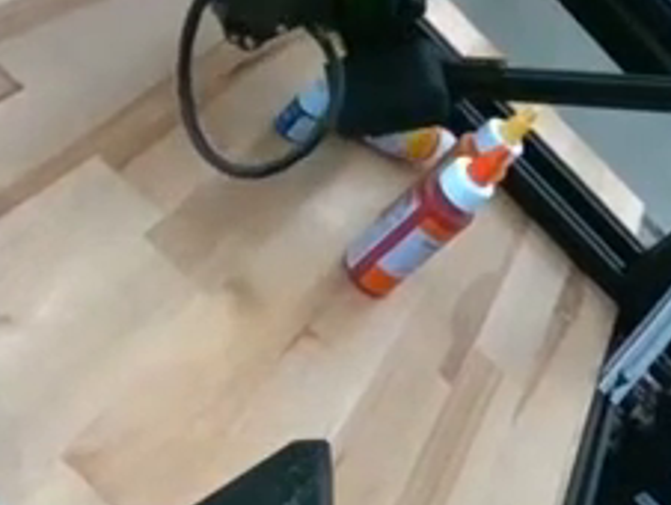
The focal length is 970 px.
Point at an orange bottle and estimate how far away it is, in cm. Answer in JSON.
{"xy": [420, 224], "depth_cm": 51.1}
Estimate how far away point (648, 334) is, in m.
0.69
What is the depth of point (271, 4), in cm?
43.4
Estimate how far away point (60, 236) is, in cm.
42.0
